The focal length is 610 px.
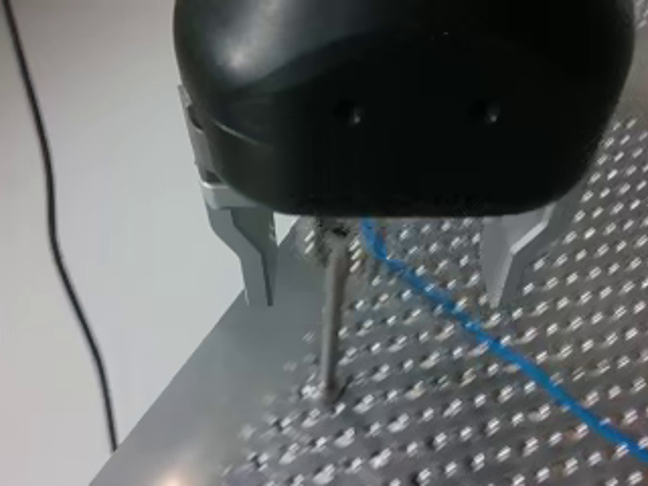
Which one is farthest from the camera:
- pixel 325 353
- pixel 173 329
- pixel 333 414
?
pixel 173 329

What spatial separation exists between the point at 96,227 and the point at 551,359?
0.307 meters

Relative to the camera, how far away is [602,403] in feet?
1.030

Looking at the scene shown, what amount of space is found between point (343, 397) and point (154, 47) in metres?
0.383

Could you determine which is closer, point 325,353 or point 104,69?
point 325,353

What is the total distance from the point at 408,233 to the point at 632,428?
0.163 meters

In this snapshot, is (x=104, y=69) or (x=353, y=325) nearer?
(x=353, y=325)

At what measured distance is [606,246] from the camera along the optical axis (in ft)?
1.246

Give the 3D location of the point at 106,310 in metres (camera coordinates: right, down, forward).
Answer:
(-0.139, 0.043, 0.395)

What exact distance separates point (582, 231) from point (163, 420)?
27.4 centimetres

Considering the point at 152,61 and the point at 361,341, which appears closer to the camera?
the point at 361,341

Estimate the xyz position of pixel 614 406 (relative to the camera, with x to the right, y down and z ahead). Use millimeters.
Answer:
(150, 84, 314)

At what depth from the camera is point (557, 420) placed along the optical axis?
1.011 feet

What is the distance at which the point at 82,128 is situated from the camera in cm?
49.3

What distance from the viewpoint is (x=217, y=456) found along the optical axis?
293mm

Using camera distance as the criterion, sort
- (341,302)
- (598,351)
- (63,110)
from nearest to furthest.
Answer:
(341,302), (598,351), (63,110)

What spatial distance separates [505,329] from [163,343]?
20.5cm

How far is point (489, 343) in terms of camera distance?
0.335m

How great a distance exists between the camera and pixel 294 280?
14.14 inches

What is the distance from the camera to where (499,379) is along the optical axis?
0.322 metres

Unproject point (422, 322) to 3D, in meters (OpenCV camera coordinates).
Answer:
(0.055, 0.045, 0.342)

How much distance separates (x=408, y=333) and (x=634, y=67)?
321 mm

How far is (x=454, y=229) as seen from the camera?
385 millimetres
